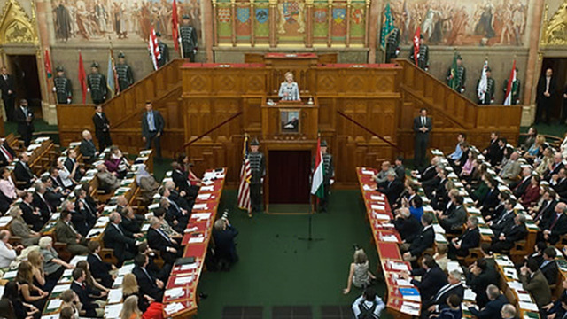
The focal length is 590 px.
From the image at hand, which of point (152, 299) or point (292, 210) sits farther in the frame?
point (292, 210)

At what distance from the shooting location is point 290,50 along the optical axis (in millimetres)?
21531

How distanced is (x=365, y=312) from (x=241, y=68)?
9.09 meters

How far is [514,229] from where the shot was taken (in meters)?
13.0

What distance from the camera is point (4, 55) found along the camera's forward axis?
75.9 ft

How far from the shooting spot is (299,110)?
16.0 m

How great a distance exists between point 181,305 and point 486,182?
8.71m

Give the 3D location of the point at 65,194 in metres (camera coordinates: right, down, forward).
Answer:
(-5.67, 0.91, 15.39)

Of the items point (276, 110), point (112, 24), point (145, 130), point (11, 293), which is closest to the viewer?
point (11, 293)

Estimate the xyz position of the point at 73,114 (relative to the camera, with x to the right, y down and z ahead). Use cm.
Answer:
(-699, -149, 1970)

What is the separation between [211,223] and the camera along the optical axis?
540 inches

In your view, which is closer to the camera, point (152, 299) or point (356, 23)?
point (152, 299)

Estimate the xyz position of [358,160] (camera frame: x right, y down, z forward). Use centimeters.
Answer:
(223, 4, 1764)

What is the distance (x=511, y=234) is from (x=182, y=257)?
715 cm

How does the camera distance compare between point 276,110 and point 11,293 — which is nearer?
point 11,293

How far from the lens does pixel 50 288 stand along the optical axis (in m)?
11.3

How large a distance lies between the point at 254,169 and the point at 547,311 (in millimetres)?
7940

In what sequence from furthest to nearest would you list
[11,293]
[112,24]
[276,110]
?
1. [112,24]
2. [276,110]
3. [11,293]

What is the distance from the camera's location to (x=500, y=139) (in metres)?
18.3

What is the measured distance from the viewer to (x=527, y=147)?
18.2 meters

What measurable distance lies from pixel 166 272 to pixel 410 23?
574 inches

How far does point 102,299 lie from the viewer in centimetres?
1105

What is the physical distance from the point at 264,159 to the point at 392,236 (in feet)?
14.8
